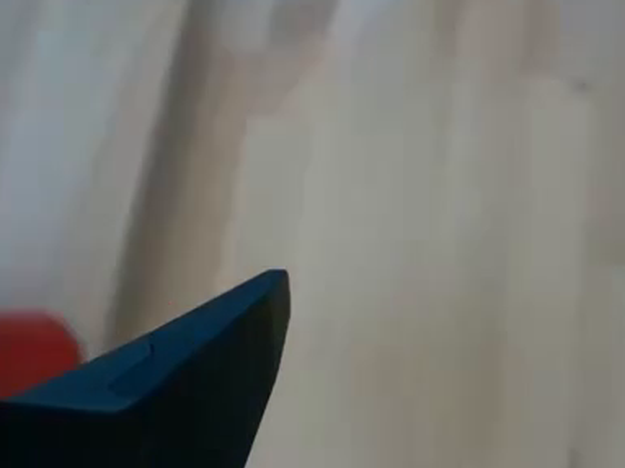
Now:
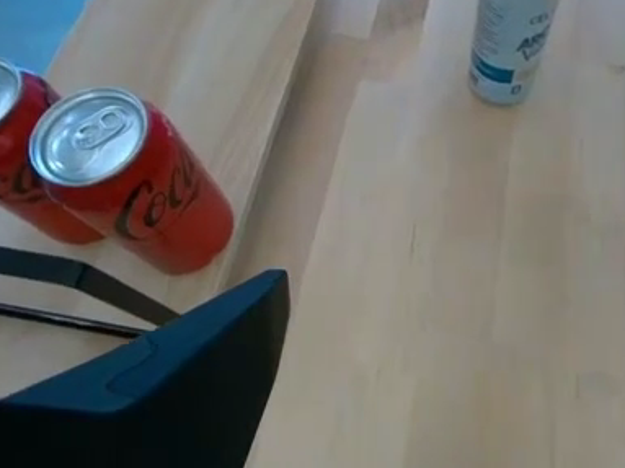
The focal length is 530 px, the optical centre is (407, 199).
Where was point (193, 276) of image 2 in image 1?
hidden
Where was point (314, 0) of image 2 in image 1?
[176, 19]
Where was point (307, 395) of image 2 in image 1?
out of view
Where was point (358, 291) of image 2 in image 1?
hidden
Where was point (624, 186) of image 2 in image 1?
[579, 253]
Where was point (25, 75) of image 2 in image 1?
out of view
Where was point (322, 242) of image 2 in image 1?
hidden
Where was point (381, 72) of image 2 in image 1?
[279, 102]
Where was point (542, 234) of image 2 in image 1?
[477, 322]
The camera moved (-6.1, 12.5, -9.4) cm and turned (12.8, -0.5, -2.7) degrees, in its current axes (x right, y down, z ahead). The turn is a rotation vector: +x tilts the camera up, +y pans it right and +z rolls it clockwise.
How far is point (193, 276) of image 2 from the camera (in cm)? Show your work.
Match in image 1: hidden, so can't triangulate
Depth by eye ~ 34.0 cm
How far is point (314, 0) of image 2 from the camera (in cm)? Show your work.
Match in image 1: (176, 19)
Lens distortion: small
With the camera's turn undone = (176, 19) rotated by (-12.8, 0.5, 2.7) degrees = (198, 134)
Shift in y = 134 - 0 = 134 px
Pixels from centre = 134 - 199 = -65 px
Depth = (focal length * move down - pixels from centre * move ahead) / shift = (530 * 12.5 - (-65) * (-9.4)) / 134 = (6625 - 611) / 134 = 6014 / 134 = 44.9 cm
